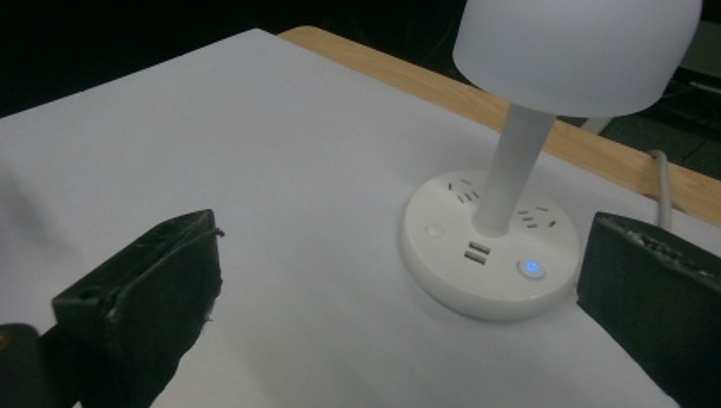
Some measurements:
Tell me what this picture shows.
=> Two dark gripper jaws frame a white table lamp whose round base has power sockets, USB ports and a glowing blue button.
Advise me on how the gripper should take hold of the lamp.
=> Close the jaws gently around the upright stem, keeping clear of the shade and the sockets on the base.
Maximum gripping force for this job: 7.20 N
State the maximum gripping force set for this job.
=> 7.20 N
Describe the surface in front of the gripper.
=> It is a tabletop with a plain white covering and a light wooden edge showing along the far side.
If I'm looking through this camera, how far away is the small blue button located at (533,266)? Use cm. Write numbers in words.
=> twenty-two centimetres
